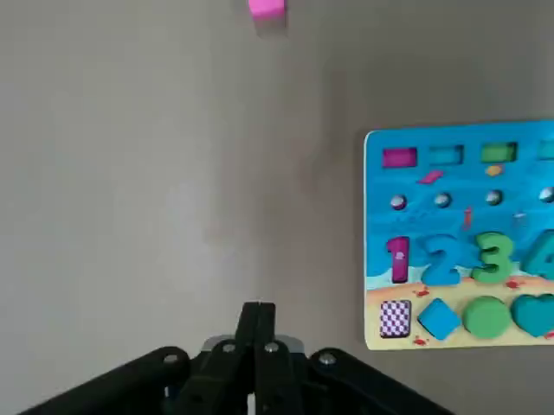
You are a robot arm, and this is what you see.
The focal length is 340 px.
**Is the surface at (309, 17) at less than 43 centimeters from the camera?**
Yes

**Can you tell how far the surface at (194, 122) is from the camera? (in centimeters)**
24.4 centimeters

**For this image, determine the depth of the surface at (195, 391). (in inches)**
3.2 inches

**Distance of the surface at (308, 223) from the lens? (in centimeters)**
25.8 centimeters

